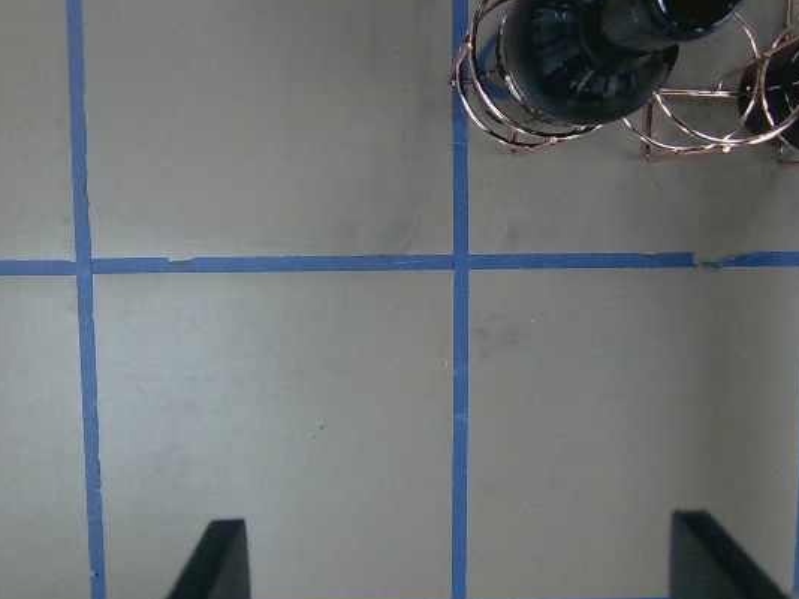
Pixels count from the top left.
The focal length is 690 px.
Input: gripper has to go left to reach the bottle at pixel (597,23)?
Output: no
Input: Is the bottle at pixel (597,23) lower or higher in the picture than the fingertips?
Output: higher
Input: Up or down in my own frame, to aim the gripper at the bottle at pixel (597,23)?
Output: up
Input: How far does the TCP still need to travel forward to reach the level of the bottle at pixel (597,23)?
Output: around 9 centimetres
